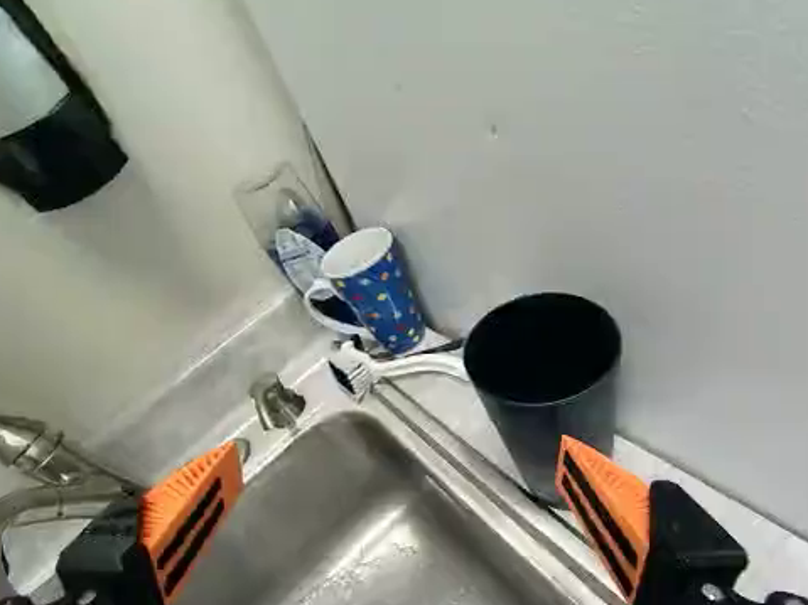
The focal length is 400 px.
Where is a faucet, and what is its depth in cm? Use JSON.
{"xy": [280, 403], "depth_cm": 51.5}
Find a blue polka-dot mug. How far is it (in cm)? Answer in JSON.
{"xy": [363, 268], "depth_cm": 42.6}
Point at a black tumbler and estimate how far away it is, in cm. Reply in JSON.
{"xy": [542, 353], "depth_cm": 30.1}
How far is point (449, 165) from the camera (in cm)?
30.3
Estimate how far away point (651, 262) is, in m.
0.22
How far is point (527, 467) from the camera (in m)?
0.30
